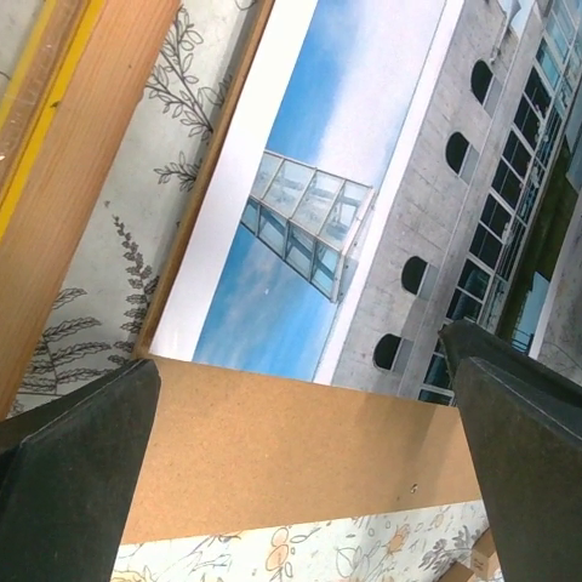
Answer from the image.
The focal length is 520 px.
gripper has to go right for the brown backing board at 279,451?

No

